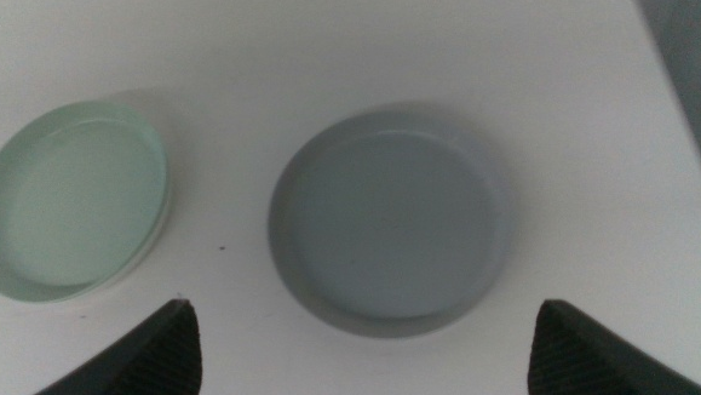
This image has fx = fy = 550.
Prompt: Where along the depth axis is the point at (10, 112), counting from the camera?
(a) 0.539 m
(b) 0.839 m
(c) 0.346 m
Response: (a) 0.539 m

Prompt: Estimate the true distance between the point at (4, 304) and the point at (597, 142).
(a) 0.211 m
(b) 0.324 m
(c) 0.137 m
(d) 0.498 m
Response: (d) 0.498 m

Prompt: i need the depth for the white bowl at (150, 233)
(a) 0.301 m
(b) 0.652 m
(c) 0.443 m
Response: (c) 0.443 m

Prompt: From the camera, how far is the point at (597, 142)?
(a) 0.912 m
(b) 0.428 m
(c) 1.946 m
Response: (b) 0.428 m

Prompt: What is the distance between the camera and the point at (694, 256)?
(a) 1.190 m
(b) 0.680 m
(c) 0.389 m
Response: (c) 0.389 m

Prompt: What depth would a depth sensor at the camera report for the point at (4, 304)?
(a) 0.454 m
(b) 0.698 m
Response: (a) 0.454 m

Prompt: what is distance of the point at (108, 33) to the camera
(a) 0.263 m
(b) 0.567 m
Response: (b) 0.567 m

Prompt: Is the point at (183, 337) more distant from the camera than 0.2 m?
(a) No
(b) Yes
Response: (a) No

